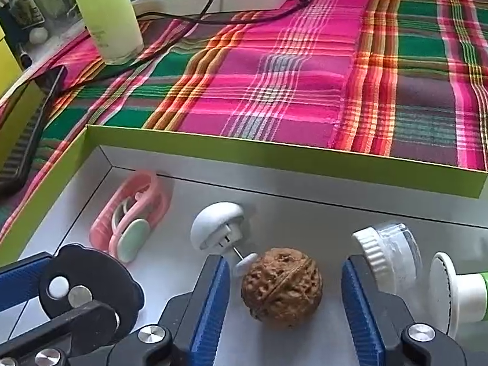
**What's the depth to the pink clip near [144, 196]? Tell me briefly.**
The depth is 16.1 cm.

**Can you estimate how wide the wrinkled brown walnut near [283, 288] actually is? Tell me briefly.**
About 2.9 cm, judging by the image.

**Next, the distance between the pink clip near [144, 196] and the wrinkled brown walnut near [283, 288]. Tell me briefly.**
Around 8.4 cm.

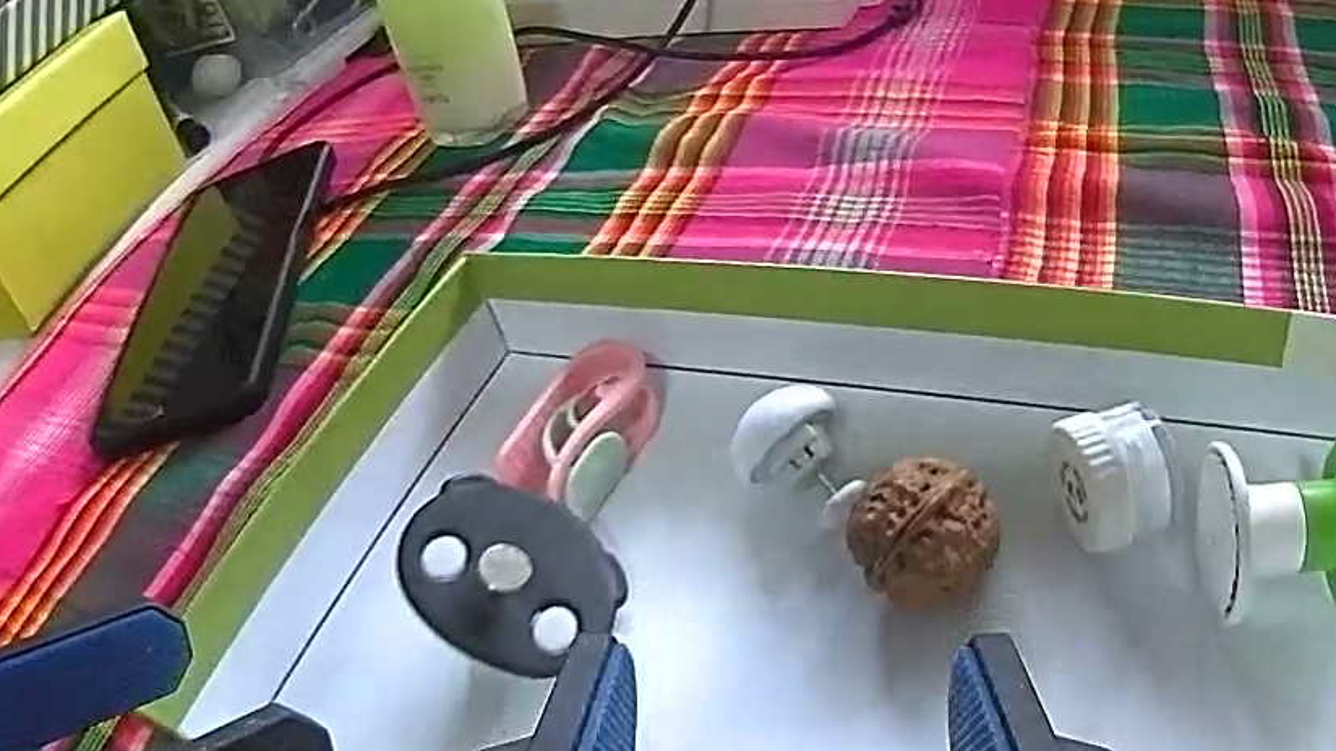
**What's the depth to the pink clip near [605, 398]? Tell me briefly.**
The depth is 22.9 cm.

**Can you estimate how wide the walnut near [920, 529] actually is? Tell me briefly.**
About 2.8 cm, judging by the image.

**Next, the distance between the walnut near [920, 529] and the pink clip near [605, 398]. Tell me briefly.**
Around 8.5 cm.

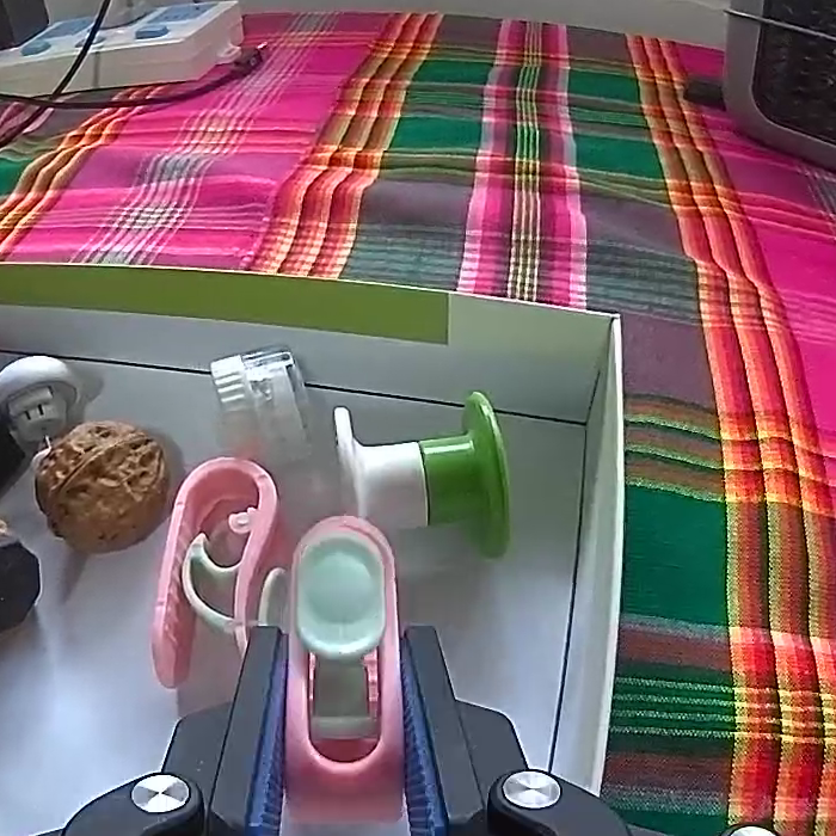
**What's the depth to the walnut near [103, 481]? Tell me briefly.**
The depth is 15.0 cm.

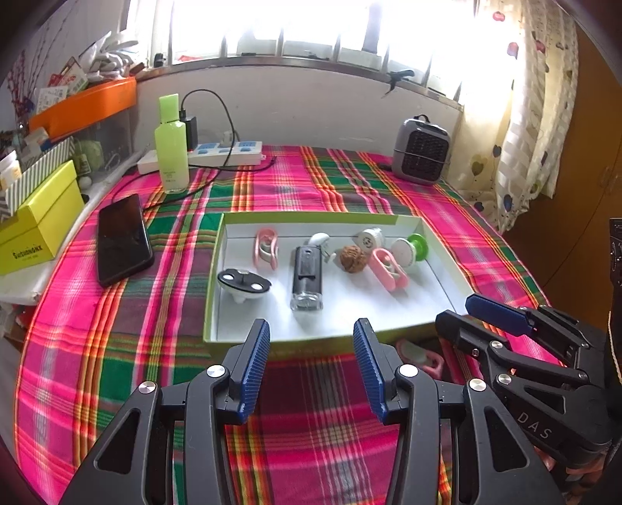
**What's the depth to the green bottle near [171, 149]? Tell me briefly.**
The depth is 27.3 cm.

